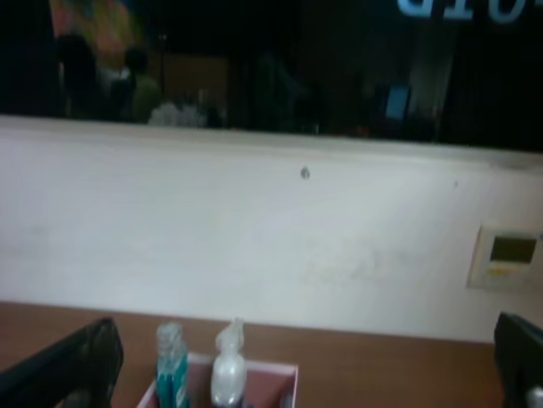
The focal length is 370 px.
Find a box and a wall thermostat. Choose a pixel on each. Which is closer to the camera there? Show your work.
Box: at (270, 377), depth ~ 55.0 cm
Wall thermostat: at (510, 252), depth ~ 70.4 cm
Comparison: 55.0 < 70.4
Answer: box
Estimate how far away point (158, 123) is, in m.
0.703
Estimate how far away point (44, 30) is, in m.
0.659
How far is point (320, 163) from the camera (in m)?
0.680
